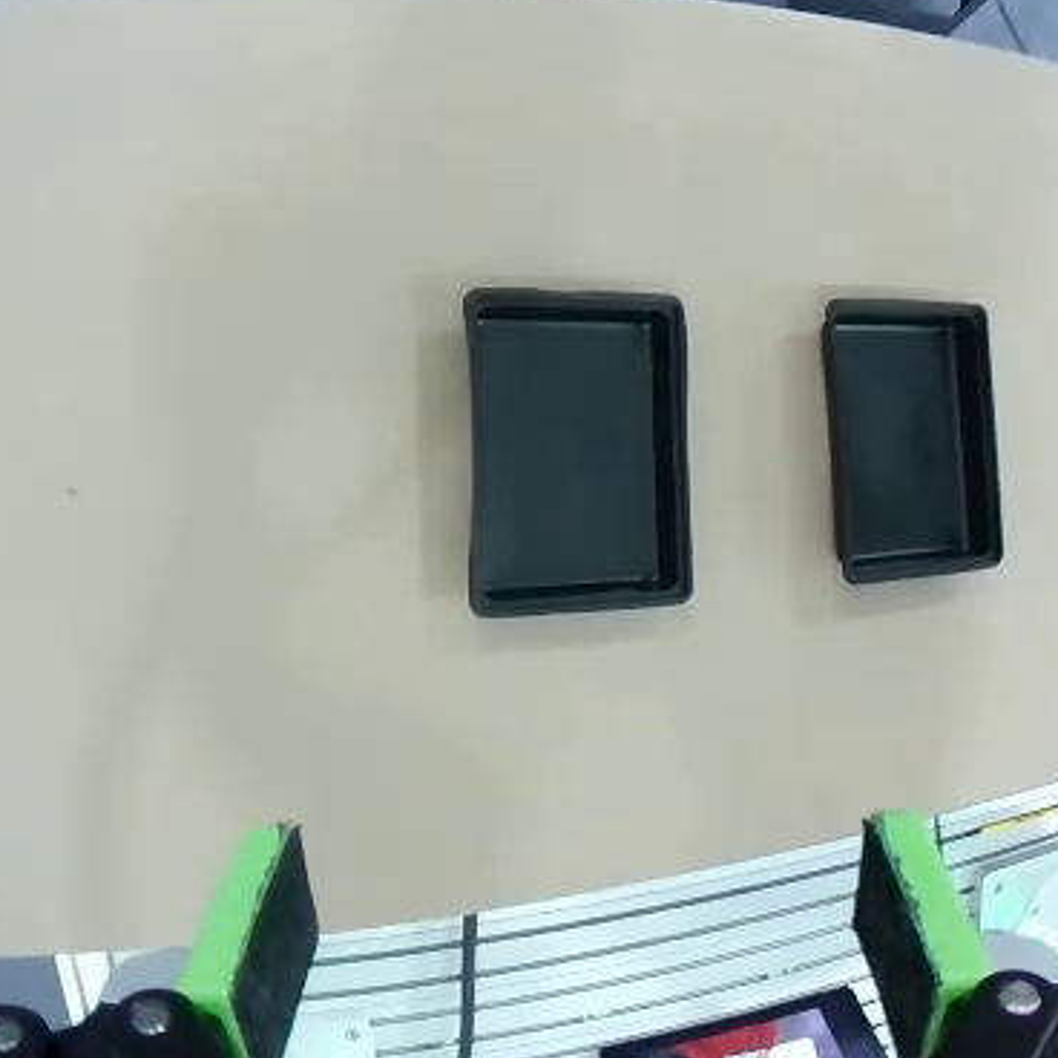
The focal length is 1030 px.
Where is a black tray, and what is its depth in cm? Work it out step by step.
Position in the image: (579, 524)
Edge pixels: (574, 295), (581, 611)
Apparent size = sqrt((581 - 574)**2 + (611 - 295)**2) = 316 px
Actual size ~ 19.0 cm
Distance = focal length * actual size / apparent size = 1030 * 19.0 / 316 = 61.9 cm
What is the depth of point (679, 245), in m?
0.657
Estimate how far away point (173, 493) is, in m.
0.567
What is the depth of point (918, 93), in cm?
71.4
